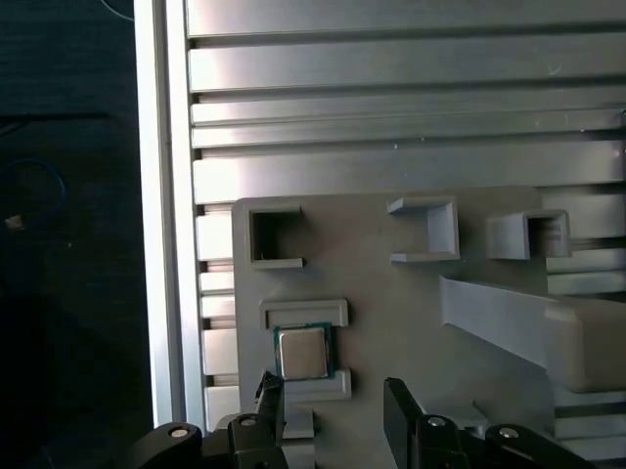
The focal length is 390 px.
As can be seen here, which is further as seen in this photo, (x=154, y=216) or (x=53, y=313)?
(x=53, y=313)

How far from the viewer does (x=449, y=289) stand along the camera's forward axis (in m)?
0.256

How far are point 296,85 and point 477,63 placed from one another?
13.2 cm

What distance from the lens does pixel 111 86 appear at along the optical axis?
1118 mm

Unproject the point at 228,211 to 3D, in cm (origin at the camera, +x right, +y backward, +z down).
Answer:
(-6.0, -27.3, -1.9)

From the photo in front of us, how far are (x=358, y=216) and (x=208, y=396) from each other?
162 mm

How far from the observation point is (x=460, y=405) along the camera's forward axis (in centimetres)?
26.3

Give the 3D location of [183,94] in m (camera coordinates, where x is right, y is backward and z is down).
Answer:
(-0.092, -0.272, -0.103)

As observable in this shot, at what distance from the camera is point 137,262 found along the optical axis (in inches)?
43.31

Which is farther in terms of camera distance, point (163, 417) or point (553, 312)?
point (163, 417)

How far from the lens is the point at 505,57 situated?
279 mm

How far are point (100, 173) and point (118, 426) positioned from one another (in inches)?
28.59

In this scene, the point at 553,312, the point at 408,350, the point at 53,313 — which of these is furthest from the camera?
the point at 53,313

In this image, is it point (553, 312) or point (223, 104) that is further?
point (223, 104)

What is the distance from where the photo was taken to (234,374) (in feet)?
0.881

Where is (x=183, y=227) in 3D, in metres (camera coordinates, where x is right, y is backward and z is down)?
(-0.091, -0.270, -0.008)

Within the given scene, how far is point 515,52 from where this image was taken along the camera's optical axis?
0.279 m

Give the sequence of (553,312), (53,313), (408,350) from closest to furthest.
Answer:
(553,312), (408,350), (53,313)

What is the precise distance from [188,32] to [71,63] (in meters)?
1.109

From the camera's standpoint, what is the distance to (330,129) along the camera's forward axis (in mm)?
274

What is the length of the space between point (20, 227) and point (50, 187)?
14.2cm

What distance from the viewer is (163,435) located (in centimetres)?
9.8

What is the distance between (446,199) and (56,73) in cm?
130.1
